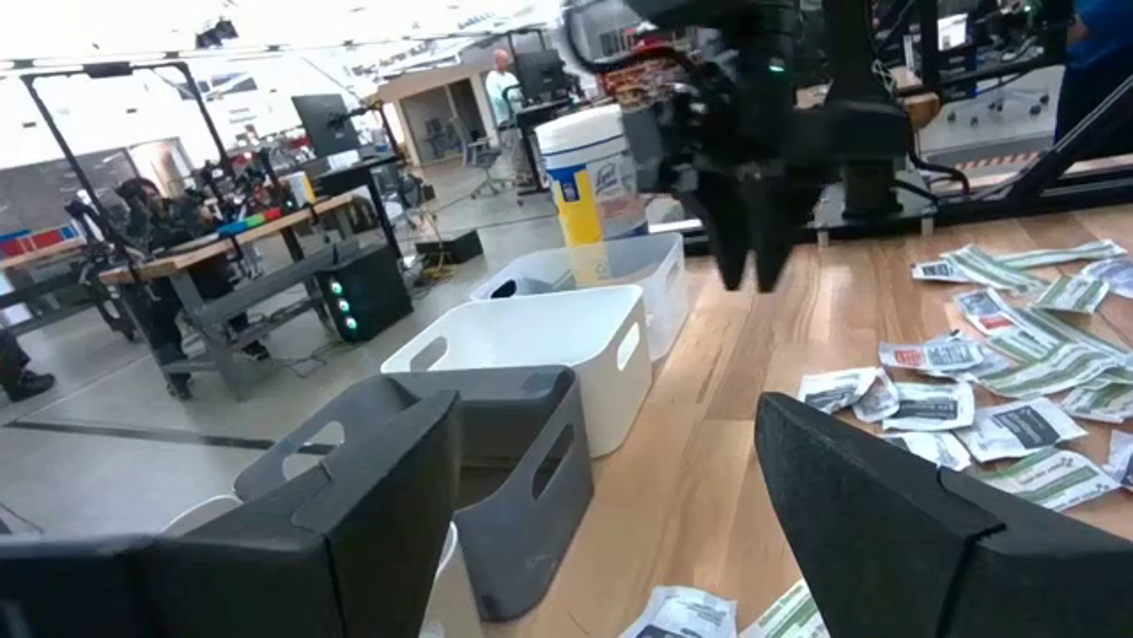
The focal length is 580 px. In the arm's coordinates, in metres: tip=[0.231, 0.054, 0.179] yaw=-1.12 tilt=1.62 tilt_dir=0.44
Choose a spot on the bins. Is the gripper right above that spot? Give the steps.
Bins: pixel (530, 383)
Spot straight below the gripper: below the picture
Error right in the picture ≈ -0.060 m
Error up in the picture ≈ 0.264 m
Picture right, in the arm's axes = (cos(yaw), sin(yaw)) = (cos(-1.12), sin(-1.12)) = (0.436, -0.900)
Picture up, in the arm's axes = (-sin(yaw), cos(yaw)) = (0.900, 0.436)
Move = error right × picture right + error up × picture up = -0.060 × (0.436, -0.900) + 0.264 × (0.900, 0.436) = (0.211, 0.169) m
Goal = tip + move = (0.231, 0.054) + (0.211, 0.169) = (0.442, 0.223) m
Distance to move = √(0.211² + 0.169²) = 0.270 m
Lined up (within 0.02 m)? 0.270 ≥ 0.02, so no
